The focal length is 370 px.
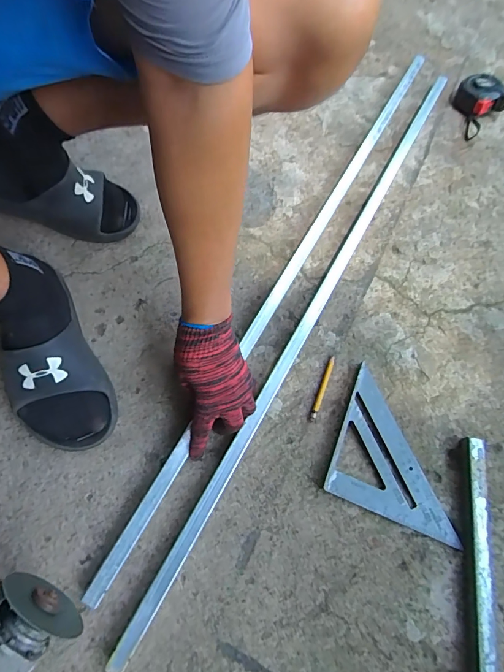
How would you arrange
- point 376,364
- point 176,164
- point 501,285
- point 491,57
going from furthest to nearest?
1. point 491,57
2. point 501,285
3. point 376,364
4. point 176,164

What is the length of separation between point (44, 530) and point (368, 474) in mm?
401

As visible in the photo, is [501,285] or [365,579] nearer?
[365,579]

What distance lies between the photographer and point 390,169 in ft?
2.15

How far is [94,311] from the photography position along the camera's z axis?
1.809 feet

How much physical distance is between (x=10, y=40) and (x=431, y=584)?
70.0cm

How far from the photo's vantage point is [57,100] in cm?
42.7

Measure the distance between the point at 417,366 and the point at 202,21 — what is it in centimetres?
47.4

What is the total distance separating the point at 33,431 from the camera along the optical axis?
470 mm

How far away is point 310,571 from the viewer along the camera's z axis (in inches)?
17.23

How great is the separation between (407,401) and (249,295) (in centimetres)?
27.3

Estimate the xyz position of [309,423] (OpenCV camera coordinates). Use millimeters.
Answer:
(78, 118, 504)

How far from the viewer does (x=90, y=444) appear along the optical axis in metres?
0.46

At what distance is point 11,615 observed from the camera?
0.32 m

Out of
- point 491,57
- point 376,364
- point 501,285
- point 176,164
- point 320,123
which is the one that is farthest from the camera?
point 491,57

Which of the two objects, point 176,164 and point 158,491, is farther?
point 158,491

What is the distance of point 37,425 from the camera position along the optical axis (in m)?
0.47

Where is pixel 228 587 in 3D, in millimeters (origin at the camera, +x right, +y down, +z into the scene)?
(-27, 288, 429)

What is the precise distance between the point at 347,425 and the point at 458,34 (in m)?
0.90

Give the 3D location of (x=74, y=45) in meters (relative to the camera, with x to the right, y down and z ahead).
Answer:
(-0.166, -0.272, 0.350)

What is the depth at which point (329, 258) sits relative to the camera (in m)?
0.60

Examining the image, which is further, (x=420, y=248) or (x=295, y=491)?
(x=420, y=248)

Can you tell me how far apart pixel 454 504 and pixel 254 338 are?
32.8 cm
